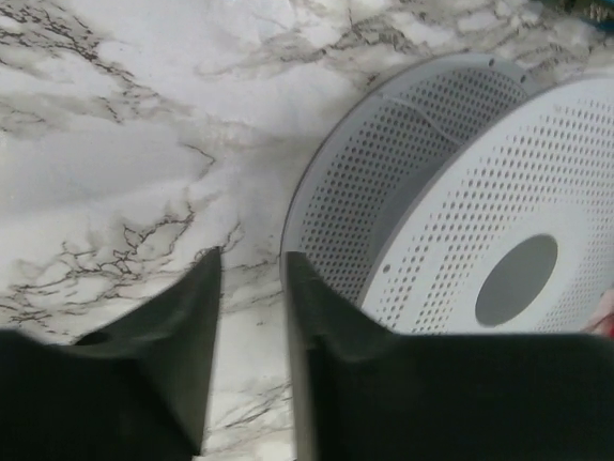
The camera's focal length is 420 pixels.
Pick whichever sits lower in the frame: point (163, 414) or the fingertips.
Point (163, 414)
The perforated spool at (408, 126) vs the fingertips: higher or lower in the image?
Higher
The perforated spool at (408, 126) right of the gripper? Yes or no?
Yes
